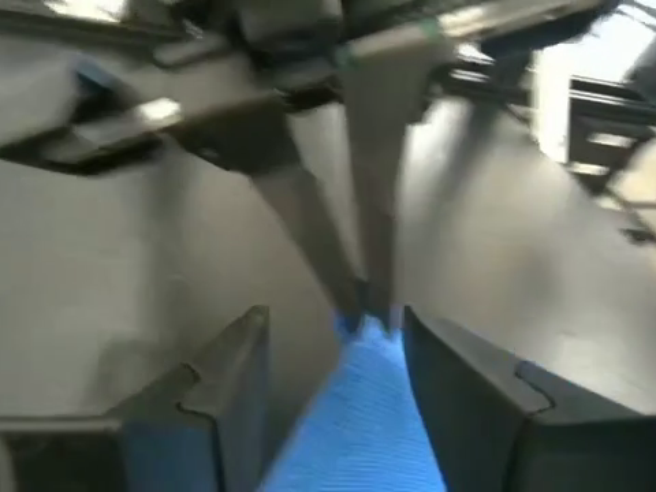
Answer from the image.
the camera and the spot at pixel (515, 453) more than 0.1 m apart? no
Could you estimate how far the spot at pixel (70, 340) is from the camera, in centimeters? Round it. 18 cm
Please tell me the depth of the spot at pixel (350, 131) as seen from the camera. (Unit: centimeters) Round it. 11 cm
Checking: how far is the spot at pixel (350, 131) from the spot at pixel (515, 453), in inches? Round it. 3 in
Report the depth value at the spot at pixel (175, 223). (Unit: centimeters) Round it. 24 cm
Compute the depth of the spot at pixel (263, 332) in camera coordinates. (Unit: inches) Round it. 4 in
